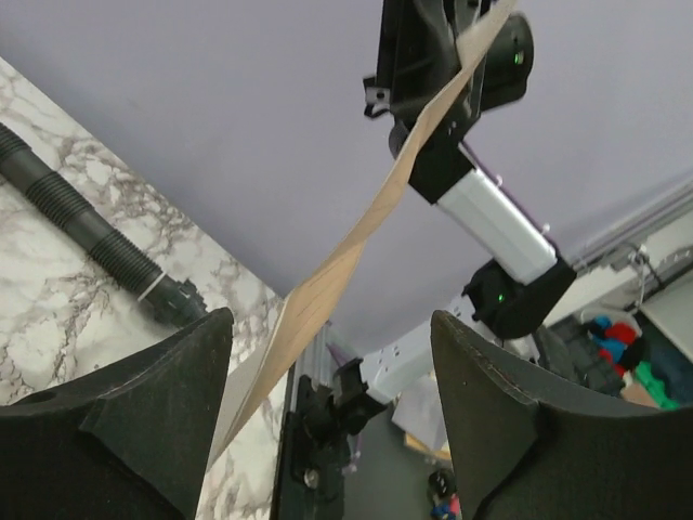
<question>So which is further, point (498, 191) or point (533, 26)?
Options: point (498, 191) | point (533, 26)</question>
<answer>point (533, 26)</answer>
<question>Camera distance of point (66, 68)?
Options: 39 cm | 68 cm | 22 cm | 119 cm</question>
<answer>68 cm</answer>
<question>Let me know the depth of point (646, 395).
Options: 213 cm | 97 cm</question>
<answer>213 cm</answer>
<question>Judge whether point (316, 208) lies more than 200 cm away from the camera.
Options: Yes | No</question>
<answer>No</answer>
